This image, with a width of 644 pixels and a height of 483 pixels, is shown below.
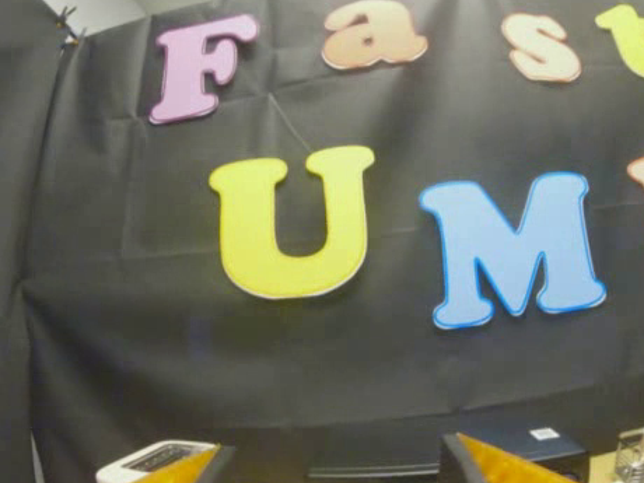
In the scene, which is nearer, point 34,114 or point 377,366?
point 377,366

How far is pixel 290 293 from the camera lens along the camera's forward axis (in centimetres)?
90.0

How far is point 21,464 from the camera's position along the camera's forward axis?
0.738 metres

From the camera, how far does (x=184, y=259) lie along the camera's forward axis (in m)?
0.952

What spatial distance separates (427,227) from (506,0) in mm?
849

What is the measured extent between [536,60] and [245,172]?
2.678 ft

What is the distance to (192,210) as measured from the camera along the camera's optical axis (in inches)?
38.97

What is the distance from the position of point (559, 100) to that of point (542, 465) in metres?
0.929

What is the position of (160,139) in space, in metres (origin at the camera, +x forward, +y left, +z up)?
(1.081, 0.419, 0.301)

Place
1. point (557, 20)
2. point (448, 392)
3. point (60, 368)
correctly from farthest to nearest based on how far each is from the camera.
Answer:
point (557, 20)
point (60, 368)
point (448, 392)

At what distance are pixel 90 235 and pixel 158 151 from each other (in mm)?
296

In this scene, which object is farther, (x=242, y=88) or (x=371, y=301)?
(x=242, y=88)

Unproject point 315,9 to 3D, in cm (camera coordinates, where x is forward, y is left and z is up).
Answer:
(116.6, 2.0, 78.2)

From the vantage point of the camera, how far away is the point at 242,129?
3.458ft

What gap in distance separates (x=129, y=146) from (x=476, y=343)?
39.32 inches

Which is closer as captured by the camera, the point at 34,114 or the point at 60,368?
the point at 60,368

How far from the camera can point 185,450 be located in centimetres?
70.1

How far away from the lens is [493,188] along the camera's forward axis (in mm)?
910

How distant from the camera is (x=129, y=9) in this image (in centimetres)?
270.3

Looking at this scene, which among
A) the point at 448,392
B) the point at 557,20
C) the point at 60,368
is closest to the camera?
the point at 448,392

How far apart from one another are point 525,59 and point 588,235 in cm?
54.5

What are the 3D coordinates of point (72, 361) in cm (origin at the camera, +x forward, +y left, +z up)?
(91.4, 59.5, -32.4)

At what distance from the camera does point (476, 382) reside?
0.813m
